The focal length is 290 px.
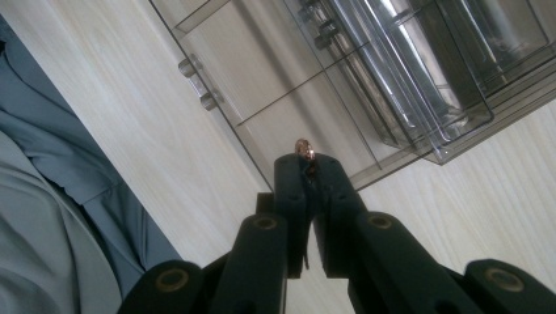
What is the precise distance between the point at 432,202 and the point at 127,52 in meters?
0.319

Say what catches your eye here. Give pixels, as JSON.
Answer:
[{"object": "clear organizer", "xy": [394, 79]}]

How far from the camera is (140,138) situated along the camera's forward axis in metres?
0.279

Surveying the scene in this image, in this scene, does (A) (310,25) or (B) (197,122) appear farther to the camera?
(B) (197,122)

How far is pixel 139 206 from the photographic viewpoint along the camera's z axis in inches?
13.78

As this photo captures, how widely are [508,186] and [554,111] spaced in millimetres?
75

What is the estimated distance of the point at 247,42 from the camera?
25.7 cm

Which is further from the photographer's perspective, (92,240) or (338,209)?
(92,240)

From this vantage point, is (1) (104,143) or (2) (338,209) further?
(1) (104,143)

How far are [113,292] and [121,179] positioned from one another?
13.6cm

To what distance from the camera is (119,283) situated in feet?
1.130

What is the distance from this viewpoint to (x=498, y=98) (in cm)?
17.6

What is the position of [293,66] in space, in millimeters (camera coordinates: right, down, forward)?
(14, -82, 258)

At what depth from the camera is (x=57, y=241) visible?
1.005 ft

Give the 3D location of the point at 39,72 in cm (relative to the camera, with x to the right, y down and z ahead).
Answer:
(-26.1, -9.3, 31.2)

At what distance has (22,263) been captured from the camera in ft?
0.930

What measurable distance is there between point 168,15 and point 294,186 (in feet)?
0.790

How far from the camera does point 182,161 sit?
11.01 inches
